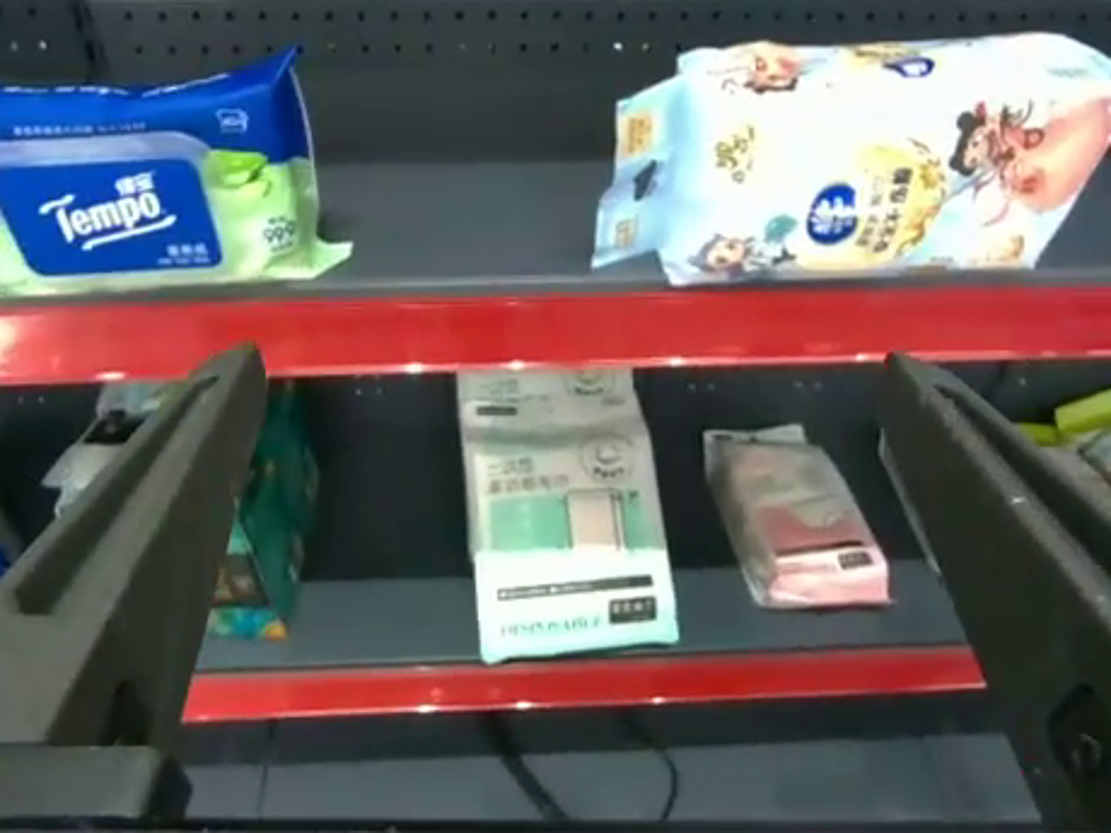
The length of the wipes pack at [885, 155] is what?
23.3 cm.

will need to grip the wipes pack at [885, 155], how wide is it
Maybe 10.7 cm.

